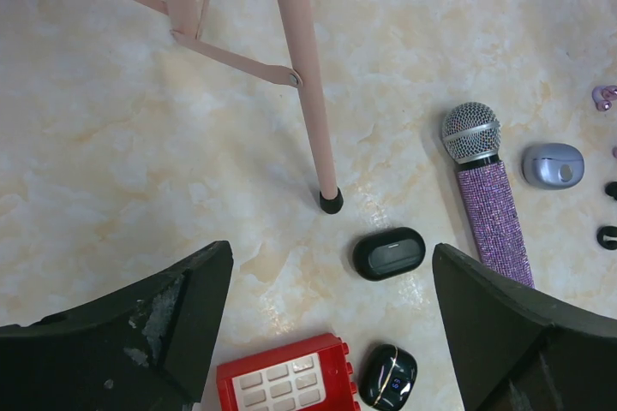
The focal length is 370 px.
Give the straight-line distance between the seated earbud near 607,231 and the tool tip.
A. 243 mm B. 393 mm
B
